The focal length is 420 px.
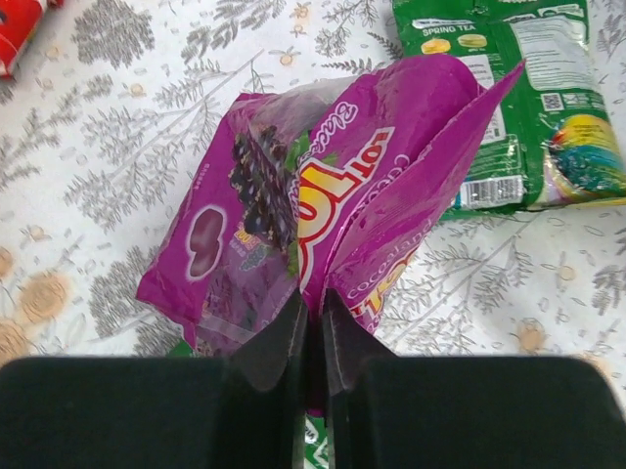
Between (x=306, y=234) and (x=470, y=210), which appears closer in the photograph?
(x=306, y=234)

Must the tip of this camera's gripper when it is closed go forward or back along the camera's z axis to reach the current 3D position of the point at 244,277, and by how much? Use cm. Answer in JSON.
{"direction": "forward", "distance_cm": 2.4}

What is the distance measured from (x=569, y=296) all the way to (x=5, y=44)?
1.259 feet

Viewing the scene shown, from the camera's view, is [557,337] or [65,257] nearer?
[557,337]

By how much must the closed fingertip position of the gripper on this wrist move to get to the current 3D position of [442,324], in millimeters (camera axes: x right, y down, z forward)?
(77, 35, 103)

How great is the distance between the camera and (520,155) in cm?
24.5

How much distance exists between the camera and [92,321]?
0.848 ft

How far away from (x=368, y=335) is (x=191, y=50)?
27.9cm

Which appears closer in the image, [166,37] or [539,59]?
[539,59]

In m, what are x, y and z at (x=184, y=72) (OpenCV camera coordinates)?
(-0.091, -0.115, 0.300)

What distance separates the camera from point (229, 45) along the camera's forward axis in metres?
0.305

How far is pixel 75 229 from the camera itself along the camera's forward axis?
273mm

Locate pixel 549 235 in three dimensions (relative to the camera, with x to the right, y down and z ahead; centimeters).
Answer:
(15.1, 0.1, 26.4)

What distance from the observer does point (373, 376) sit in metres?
0.038

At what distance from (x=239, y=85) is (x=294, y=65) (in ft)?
0.137

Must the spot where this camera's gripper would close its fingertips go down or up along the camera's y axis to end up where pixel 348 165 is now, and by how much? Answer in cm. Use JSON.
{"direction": "up", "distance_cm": 4.2}

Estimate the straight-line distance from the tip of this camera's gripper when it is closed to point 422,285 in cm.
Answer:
12.8

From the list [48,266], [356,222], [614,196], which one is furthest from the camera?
[48,266]

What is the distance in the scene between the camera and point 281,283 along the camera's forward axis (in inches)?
6.07

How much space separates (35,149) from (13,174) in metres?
0.022

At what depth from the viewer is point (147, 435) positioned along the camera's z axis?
3.0 cm

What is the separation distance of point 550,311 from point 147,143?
28.2 centimetres

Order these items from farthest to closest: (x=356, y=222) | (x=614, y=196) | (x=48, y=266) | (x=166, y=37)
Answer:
(x=166, y=37) → (x=48, y=266) → (x=614, y=196) → (x=356, y=222)

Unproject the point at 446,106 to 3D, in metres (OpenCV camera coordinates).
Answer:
(0.042, -0.040, 0.131)

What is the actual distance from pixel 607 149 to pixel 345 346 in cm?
24.5

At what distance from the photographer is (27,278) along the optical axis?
26.6cm

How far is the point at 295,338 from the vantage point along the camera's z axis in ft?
0.314
